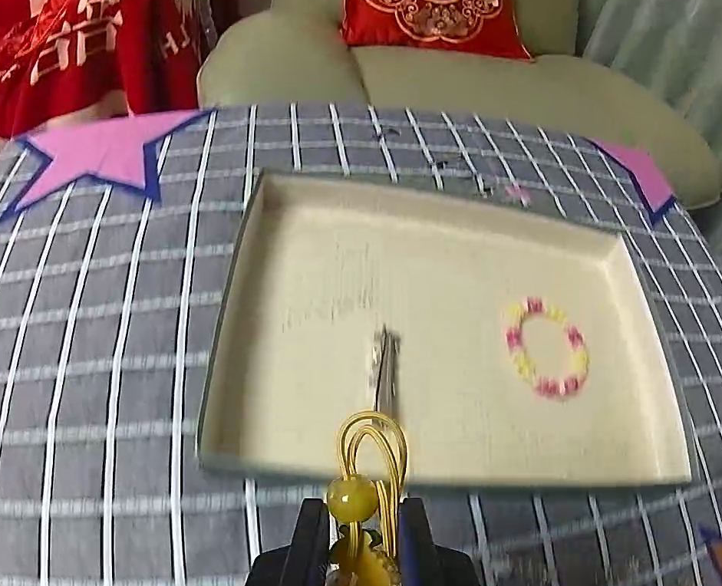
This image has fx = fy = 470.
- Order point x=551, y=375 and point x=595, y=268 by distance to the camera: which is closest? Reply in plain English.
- Looks like point x=551, y=375.
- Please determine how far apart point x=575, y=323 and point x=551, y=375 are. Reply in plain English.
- My estimate is 5.7 cm.
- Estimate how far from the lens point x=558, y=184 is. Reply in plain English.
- 43.7 cm.
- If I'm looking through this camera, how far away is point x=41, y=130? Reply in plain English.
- It's 69.7 cm away.
